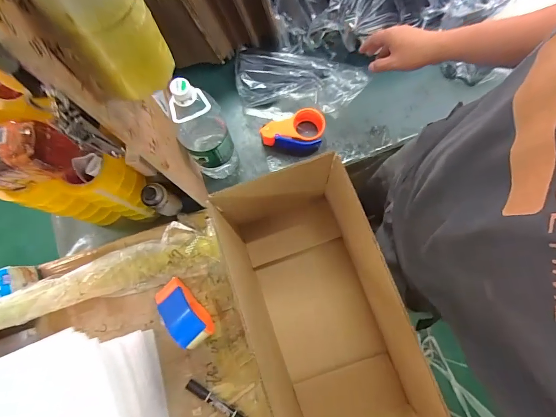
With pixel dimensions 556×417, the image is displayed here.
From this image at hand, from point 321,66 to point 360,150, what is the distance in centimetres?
23.1

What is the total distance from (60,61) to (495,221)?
393 millimetres

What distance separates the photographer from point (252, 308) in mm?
716

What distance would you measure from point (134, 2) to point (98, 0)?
0.04 m

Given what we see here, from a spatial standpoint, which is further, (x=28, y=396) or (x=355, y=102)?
(x=355, y=102)

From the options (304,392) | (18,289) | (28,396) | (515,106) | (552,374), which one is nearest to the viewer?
(552,374)

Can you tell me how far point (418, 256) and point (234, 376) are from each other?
44.4 cm

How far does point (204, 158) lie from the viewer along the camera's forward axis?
72.5cm

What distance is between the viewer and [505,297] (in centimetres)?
25.8

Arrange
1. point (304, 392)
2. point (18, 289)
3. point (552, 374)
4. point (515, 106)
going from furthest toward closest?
point (304, 392) > point (18, 289) > point (515, 106) > point (552, 374)

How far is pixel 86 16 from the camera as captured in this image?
0.27 metres

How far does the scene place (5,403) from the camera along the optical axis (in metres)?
0.50

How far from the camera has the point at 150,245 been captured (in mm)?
702

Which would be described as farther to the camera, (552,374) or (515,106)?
(515,106)

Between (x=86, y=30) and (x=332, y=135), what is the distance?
2.127 feet

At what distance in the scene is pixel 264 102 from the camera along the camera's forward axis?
0.85 m

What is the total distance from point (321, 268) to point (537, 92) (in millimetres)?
688

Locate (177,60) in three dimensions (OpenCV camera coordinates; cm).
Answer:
(-28.6, -42.1, 95.3)

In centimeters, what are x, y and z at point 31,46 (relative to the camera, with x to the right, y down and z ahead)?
(-19.2, -12.6, 26.1)

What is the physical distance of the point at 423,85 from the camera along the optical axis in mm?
875

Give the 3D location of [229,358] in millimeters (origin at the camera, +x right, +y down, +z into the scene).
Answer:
(-98, 302, 674)

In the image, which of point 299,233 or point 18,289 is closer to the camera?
point 18,289

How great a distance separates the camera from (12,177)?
1.701ft
